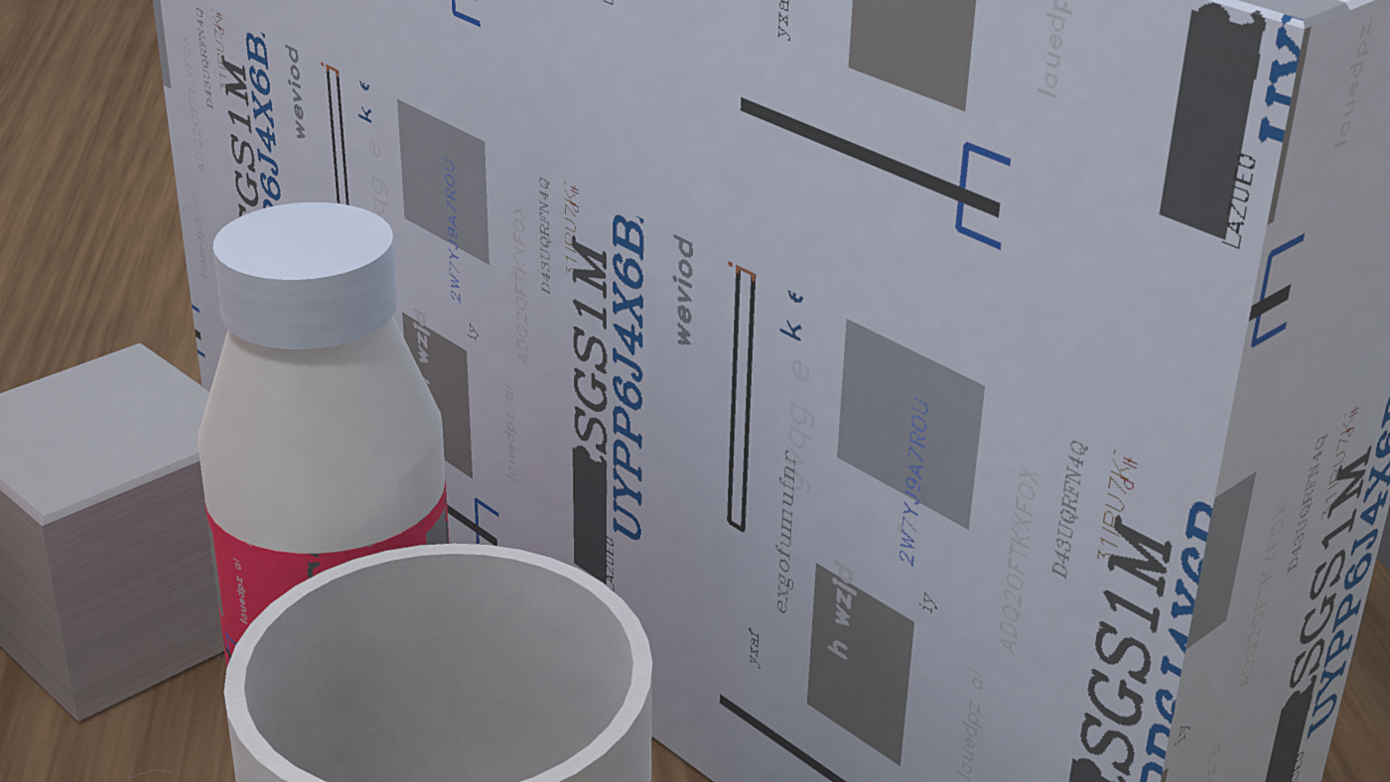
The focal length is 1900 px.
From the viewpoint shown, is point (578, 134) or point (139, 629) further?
point (139, 629)

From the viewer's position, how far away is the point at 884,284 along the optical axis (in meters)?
0.302

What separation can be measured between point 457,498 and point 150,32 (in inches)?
16.08

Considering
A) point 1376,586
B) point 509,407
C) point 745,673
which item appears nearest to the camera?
point 745,673

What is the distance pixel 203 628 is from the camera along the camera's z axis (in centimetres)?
41.4

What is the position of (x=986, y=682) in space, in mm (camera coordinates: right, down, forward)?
(48, 48, 316)

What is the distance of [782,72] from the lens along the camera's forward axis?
303 mm

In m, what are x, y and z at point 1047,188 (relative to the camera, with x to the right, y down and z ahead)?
(0.050, -0.029, 0.270)

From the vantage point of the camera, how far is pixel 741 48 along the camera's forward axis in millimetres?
308

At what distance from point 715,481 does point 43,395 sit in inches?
6.29

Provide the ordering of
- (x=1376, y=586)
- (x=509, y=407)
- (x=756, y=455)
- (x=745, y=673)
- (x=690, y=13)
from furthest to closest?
1. (x=1376, y=586)
2. (x=509, y=407)
3. (x=745, y=673)
4. (x=756, y=455)
5. (x=690, y=13)

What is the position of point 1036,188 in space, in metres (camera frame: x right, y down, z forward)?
(0.049, -0.029, 0.272)

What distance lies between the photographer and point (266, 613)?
310 mm

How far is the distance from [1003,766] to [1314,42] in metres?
0.138

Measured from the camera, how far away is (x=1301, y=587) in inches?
11.94

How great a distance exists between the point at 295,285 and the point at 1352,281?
16.4cm

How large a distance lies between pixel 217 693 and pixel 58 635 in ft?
0.123

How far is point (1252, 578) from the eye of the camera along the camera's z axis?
0.288 metres

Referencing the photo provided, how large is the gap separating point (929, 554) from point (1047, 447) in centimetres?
3.7

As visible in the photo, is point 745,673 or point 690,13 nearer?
point 690,13

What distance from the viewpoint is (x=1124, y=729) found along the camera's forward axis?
29.6 centimetres

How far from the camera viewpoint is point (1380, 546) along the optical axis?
461 millimetres
